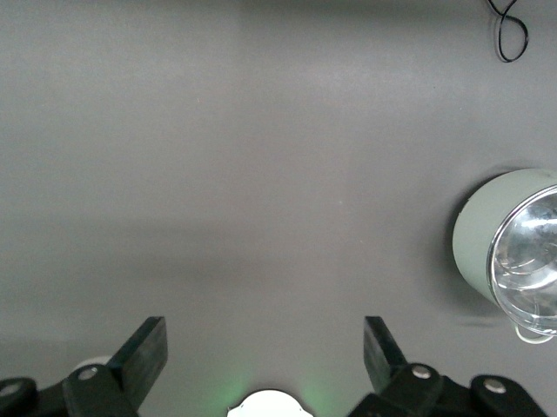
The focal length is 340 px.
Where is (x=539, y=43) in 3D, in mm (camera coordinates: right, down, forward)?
(425, -275, 550)

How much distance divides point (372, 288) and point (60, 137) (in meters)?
0.638

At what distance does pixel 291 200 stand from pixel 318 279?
6.48 inches

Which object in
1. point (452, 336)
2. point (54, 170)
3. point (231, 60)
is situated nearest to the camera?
point (231, 60)

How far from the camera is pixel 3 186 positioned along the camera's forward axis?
61.6cm

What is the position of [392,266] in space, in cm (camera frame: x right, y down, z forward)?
(21.2, 10.8, 64.1)

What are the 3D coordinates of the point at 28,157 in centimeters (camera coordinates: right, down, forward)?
(-45.7, -9.5, 60.4)

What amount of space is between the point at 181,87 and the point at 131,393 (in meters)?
0.545

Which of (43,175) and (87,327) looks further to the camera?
(87,327)

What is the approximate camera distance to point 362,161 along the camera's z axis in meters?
0.598

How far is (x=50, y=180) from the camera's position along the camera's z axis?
2.010ft

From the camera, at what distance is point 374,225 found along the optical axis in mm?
624

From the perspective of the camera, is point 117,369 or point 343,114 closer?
point 117,369

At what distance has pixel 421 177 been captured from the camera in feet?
1.979

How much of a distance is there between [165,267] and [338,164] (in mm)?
380

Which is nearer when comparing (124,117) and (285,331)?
(124,117)

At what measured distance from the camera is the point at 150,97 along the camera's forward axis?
22.77 inches

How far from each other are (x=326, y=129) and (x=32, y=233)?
586 millimetres

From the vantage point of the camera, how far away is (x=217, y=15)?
548 millimetres

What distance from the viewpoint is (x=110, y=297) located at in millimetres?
664

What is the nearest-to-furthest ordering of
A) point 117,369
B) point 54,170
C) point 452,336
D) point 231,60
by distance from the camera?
point 117,369 < point 231,60 < point 54,170 < point 452,336

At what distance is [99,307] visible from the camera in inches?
26.34

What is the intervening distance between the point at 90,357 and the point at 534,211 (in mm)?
880
